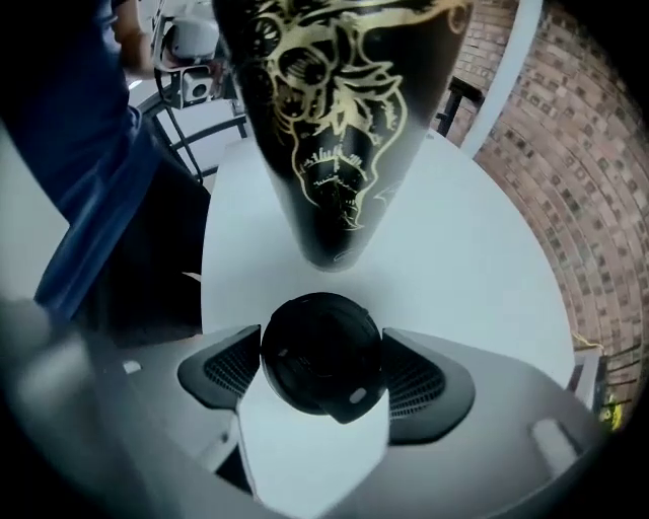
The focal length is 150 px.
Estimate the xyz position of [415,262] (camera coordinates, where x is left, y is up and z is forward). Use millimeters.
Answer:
(-102, -8, 152)

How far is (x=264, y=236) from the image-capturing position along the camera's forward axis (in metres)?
0.17

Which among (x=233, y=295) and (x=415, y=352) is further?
(x=233, y=295)

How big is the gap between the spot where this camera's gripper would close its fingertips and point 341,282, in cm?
5.4

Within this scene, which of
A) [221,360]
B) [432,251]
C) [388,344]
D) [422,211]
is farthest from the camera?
[422,211]

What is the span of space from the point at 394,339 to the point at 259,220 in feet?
0.62

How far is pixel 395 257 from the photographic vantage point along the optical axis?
6.11 inches

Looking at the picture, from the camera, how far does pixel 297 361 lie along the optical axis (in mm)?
92

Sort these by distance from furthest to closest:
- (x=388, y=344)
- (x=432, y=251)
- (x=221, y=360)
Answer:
1. (x=432, y=251)
2. (x=388, y=344)
3. (x=221, y=360)

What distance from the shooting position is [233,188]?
0.22m

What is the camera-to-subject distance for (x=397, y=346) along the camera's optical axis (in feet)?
0.26

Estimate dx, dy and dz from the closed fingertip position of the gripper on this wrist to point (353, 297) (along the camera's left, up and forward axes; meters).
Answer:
(-0.036, 0.012, 0.033)

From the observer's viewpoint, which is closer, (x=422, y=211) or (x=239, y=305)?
(x=239, y=305)

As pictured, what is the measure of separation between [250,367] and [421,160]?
15.48 inches

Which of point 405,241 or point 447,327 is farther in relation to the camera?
point 405,241

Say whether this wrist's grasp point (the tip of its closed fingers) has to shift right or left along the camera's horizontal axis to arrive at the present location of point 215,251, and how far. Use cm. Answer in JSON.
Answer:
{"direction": "left", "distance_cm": 12.6}

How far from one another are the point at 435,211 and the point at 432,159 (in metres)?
0.17

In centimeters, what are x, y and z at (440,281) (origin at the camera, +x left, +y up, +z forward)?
(-12.8, -2.9, 14.1)

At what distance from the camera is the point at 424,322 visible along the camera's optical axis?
0.12 meters

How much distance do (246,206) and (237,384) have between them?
20.3cm

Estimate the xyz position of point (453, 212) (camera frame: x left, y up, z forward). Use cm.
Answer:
(-19.8, 6.4, 18.4)

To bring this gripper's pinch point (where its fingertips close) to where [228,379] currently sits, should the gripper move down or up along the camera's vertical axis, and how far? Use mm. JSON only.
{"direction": "down", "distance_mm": 19}

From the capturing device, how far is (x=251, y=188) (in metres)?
0.21

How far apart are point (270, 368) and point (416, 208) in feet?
0.79

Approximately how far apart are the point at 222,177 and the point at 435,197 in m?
0.36

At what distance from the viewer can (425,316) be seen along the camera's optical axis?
12.7 centimetres

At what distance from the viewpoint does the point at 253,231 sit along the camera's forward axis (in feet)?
0.58
